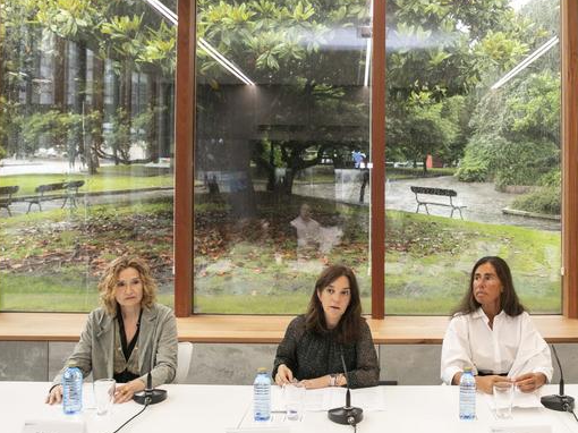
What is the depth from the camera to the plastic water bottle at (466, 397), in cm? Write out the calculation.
Opposite edges: (468, 368), (468, 420)
Physical span across the line of sight ≈ 19.4 cm
Span in the image = 420 - 368 = 52 px
Focal length ≈ 640 px
Depth = focal length * physical span / span in the image = 640 * 19.4 / 52 = 238.8 cm
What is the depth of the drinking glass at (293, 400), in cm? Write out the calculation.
Opposite edges: (294, 384), (294, 420)
Physical span across the line of sight ≈ 13.7 cm
Span in the image = 420 - 384 = 36 px
Depth = focal length * physical span / span in the image = 640 * 13.7 / 36 = 243.6 cm
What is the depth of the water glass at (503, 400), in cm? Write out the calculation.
Opposite edges: (503, 383), (501, 419)
Physical span across the line of sight ≈ 14.3 cm
Span in the image = sqrt((503 - 501)^2 + (419 - 383)^2) = 36 px
Depth = focal length * physical span / span in the image = 640 * 14.3 / 36 = 254.2 cm
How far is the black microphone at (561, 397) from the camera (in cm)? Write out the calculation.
Opposite edges: (554, 347), (543, 406)
Physical span across the line of sight ≈ 23.8 cm
Span in the image = sqrt((554 - 543)^2 + (406 - 347)^2) = 60 px
Depth = focal length * physical span / span in the image = 640 * 23.8 / 60 = 253.9 cm
